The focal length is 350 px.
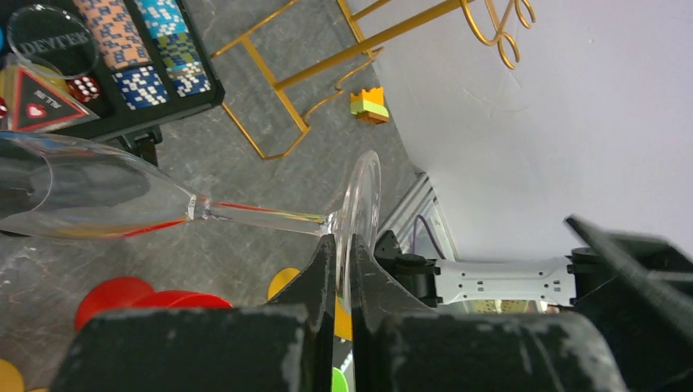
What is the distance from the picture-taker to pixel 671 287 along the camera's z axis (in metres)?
0.16

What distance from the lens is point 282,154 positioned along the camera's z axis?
0.53 metres

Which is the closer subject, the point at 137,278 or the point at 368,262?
the point at 368,262

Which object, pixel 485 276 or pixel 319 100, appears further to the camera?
pixel 319 100

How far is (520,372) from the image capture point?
3.0cm

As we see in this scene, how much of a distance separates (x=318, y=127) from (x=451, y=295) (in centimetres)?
34.9

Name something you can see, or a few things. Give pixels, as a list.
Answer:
- clear wine glass [107, 192]

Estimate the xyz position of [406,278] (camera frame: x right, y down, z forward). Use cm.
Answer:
(8.8, 13.2, 57.5)

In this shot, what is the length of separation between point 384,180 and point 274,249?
11.90 inches

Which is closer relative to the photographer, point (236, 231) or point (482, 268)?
point (236, 231)

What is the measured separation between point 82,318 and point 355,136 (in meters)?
0.48

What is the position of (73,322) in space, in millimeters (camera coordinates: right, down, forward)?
(-268, 121, 337)

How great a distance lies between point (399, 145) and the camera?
30.92 inches

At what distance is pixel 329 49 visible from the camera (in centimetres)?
63.2

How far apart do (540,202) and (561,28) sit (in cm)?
34.4

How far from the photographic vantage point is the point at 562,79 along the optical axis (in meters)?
0.60

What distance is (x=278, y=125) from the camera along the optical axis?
0.54 meters

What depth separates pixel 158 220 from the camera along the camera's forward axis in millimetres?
166
